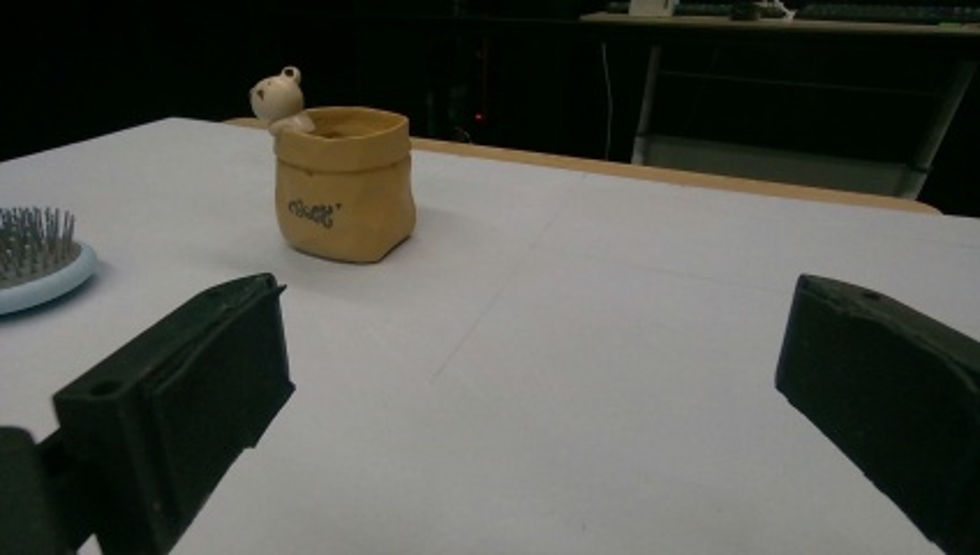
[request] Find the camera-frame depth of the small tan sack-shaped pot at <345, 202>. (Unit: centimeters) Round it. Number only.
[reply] 28
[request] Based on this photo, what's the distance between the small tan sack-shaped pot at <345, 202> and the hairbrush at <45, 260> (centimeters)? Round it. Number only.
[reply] 16
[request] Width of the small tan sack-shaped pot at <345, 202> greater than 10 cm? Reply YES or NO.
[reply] NO
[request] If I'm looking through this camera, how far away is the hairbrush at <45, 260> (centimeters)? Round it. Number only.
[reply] 27
